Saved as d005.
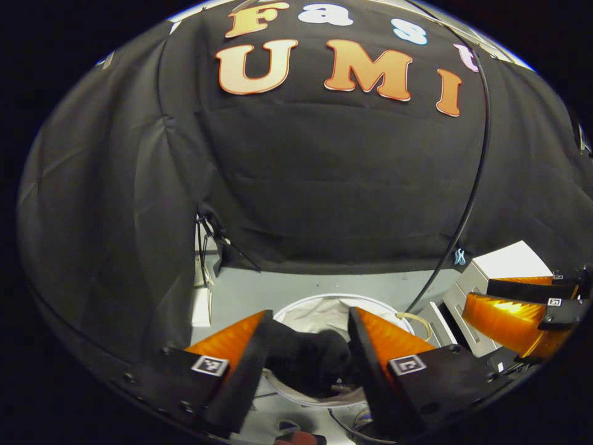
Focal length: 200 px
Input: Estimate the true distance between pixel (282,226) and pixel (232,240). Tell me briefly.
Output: Around 0.289 metres, point to point.
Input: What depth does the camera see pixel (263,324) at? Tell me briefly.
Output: 0.121 metres.
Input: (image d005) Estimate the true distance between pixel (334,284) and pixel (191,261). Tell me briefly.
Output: approx 0.726 metres
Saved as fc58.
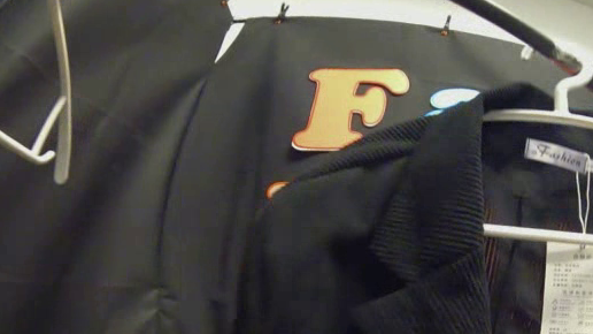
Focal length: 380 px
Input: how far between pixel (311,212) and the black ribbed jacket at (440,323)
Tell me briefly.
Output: Approximately 0.103 metres.
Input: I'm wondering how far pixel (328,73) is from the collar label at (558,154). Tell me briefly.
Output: Roughly 0.945 metres.
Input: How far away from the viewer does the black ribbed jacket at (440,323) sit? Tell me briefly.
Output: That's 0.160 metres.
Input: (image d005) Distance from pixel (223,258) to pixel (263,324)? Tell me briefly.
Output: Best guess: 0.989 metres.
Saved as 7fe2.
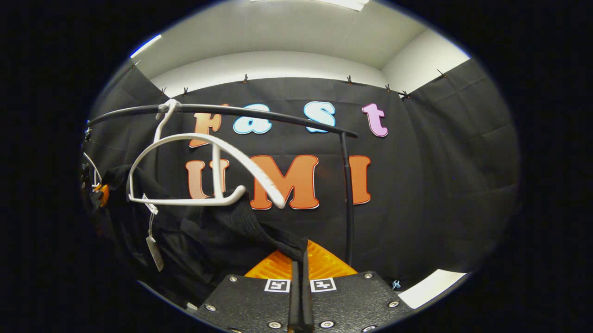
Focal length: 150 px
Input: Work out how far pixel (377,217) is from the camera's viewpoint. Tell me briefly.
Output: It's about 0.710 metres away.
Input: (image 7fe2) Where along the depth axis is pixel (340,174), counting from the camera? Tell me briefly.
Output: 0.749 metres.
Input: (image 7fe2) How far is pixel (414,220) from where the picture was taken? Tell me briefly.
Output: That's 0.706 metres.
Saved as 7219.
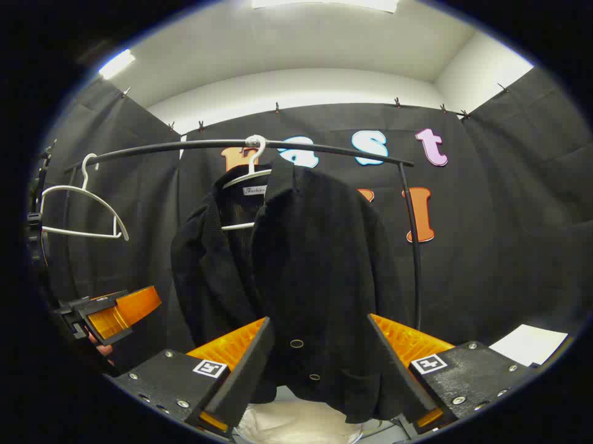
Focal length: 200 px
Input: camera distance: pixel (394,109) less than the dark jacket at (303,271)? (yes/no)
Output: No.
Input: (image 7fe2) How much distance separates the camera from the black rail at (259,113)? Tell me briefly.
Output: Approximately 0.251 metres.
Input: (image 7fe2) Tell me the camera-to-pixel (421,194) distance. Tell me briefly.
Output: About 0.742 metres.
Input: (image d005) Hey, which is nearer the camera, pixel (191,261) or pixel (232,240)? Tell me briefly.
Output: Pixel (191,261) sits closer.
